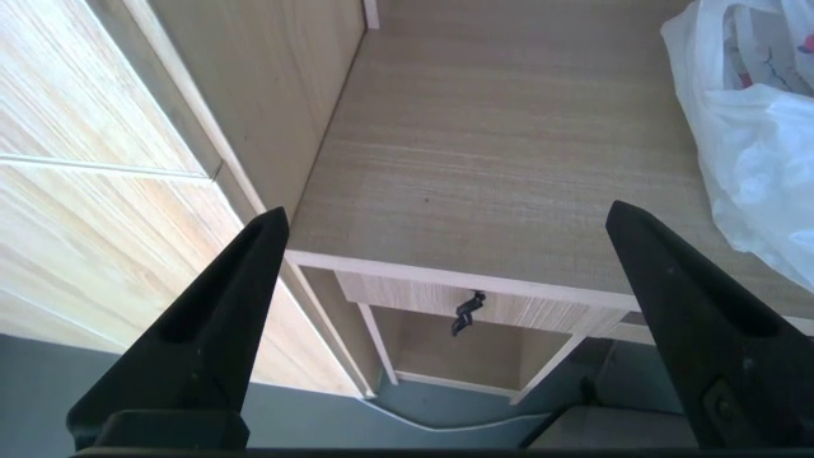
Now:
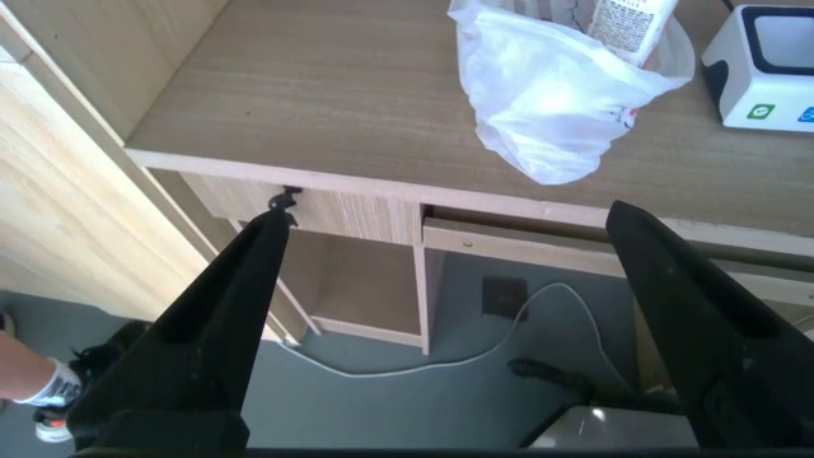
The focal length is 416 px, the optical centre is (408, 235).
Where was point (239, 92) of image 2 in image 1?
[407, 172]
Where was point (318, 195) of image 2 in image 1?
[506, 297]
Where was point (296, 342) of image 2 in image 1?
[373, 394]
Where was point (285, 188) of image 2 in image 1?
[475, 293]
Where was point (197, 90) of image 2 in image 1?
[355, 170]
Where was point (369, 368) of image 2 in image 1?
[453, 421]
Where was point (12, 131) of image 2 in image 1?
[156, 234]
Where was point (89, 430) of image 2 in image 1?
on the gripper
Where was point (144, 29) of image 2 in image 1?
[305, 104]
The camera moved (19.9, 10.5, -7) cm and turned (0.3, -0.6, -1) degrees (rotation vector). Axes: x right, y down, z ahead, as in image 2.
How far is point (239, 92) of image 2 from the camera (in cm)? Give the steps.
In image 1: (407, 172)
Lens distortion: small
Without the rotation = (407, 172) rotated by (-0.3, 0.6, 1) degrees = (412, 174)
Parallax in x = 412 − 239 = 173 px
Pixels from centre = 412 − 408 = 4 px
Depth = (focal length × move right − pixels from centre × move ahead) / parallax = (416 × 19.9 − 4 × (-7)) / 173 = (8278.4 − (-28)) / 173 = 8306.4 / 173 = 48.0 cm
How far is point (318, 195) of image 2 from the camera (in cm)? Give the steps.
In image 1: (506, 297)
Lens distortion: small
Without the rotation = (506, 297) rotated by (-0.3, 0.6, 1) degrees = (510, 301)
Parallax in x = 510 − 318 = 192 px
Pixels from centre = 510 − 408 = 102 px
Depth = (focal length × move right − pixels from centre × move ahead) / parallax = (416 × 19.9 − 102 × (-7)) / 192 = (8278.4 − (-714)) / 192 = 8992.4 / 192 = 46.8 cm
